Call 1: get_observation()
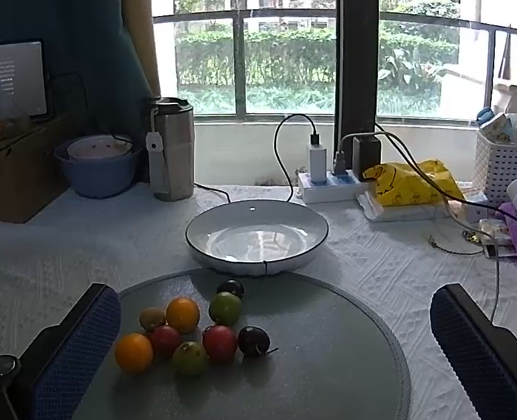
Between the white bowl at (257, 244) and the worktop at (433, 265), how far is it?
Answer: Approximately 22.7 centimetres.
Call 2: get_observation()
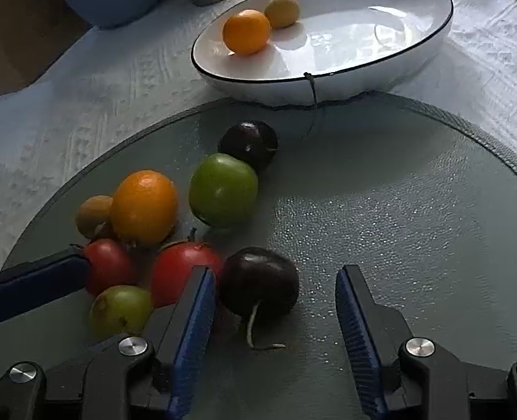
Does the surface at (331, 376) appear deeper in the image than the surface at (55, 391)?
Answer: Yep.
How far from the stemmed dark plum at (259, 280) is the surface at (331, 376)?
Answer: Approximately 4.2 centimetres.
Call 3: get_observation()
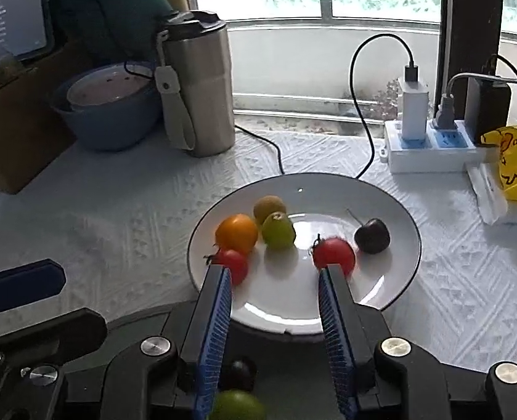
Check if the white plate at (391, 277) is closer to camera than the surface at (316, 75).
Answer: Yep.
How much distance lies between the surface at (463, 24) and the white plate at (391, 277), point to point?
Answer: Approximately 32.0 centimetres.
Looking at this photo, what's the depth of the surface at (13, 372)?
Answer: Approximately 9.9 centimetres.
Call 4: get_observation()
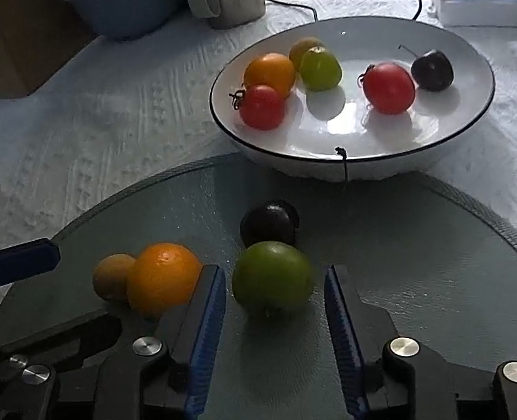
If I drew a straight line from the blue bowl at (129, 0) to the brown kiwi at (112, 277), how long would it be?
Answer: Approximately 33.9 centimetres.
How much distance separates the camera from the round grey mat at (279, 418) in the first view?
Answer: Approximately 25.9 centimetres.
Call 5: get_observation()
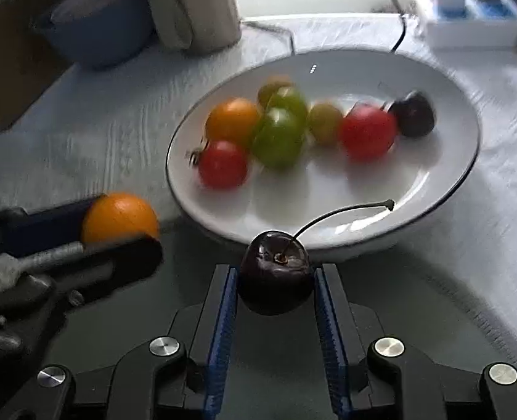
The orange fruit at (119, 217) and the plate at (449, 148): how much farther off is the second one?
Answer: Approximately 4.0 centimetres.
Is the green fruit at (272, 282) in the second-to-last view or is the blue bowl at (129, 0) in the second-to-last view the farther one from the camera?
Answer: The blue bowl.
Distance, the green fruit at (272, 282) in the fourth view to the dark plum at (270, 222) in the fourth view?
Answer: Approximately 2.9 centimetres.
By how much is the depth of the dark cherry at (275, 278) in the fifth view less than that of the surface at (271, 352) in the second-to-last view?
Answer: 3.2 centimetres.
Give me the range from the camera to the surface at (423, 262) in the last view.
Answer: Approximately 16.6 centimetres.
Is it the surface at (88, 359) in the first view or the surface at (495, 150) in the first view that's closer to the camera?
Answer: The surface at (88, 359) in the first view.
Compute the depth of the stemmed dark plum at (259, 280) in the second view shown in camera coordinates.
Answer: Approximately 12.7 centimetres.
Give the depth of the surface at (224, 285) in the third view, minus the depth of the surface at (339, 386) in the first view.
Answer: -16.8 centimetres.
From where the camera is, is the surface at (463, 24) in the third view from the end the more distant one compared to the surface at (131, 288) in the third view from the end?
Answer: Yep.
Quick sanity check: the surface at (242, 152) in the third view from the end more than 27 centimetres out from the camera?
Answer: Yep.
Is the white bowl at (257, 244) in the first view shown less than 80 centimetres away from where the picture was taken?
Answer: Yep.
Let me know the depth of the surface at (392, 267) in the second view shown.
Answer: Approximately 13.7 centimetres.
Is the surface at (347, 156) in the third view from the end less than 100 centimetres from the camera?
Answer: Yep.
